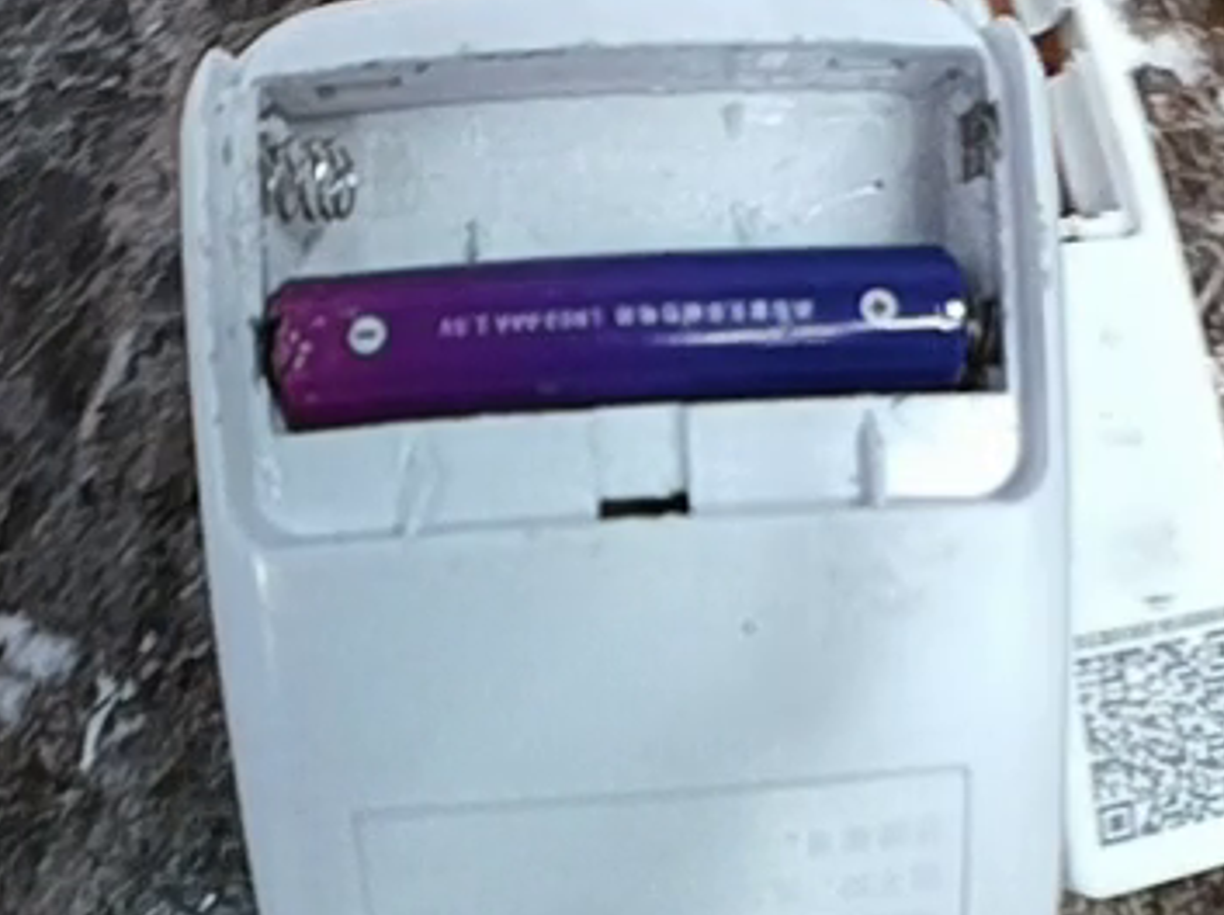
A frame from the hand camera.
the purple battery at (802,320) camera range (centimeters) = 7
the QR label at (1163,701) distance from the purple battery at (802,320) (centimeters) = 10
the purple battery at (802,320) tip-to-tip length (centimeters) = 4
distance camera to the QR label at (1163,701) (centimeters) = 15
